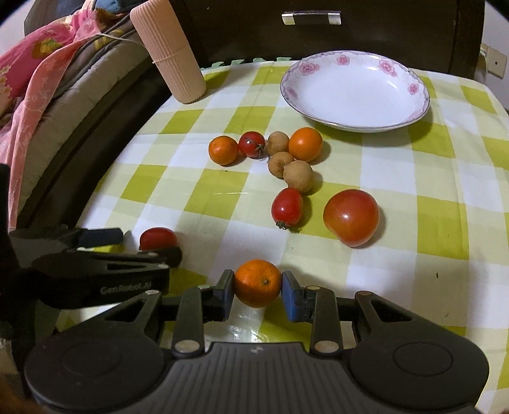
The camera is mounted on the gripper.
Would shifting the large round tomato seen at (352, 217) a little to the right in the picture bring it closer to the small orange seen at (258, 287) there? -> No.
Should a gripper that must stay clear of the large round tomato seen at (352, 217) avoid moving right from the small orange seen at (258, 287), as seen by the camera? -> Yes.
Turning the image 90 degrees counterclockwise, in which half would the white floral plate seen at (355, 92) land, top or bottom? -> Top.
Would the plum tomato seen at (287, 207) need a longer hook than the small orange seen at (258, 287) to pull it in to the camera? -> Yes.
